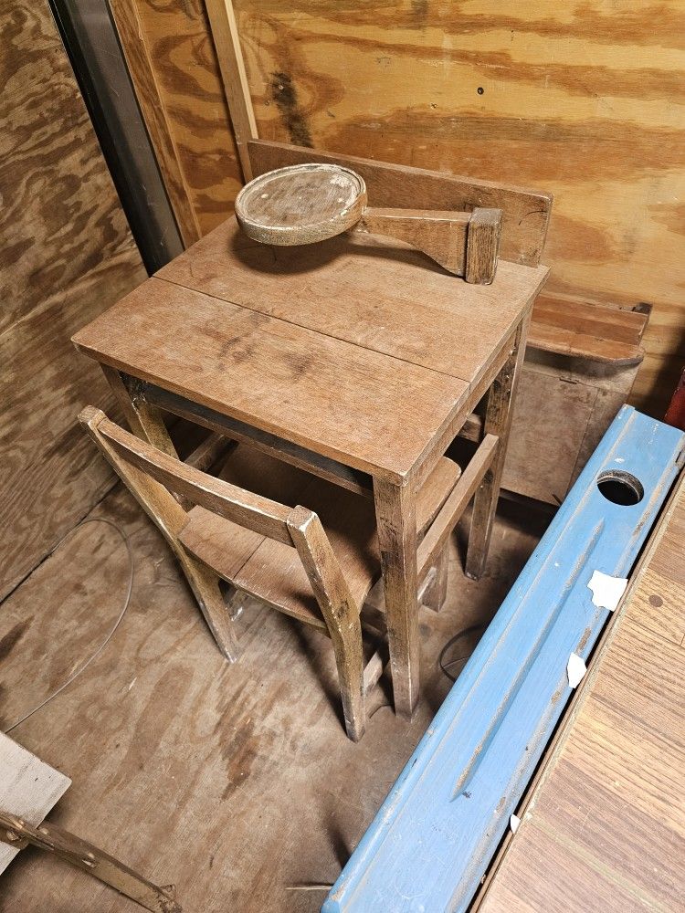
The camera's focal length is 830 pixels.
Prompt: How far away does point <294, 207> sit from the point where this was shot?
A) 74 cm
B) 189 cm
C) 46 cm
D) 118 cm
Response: D) 118 cm

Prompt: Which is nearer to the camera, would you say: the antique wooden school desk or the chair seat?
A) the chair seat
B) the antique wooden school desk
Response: B) the antique wooden school desk

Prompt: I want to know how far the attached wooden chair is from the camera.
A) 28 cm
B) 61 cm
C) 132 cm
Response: C) 132 cm

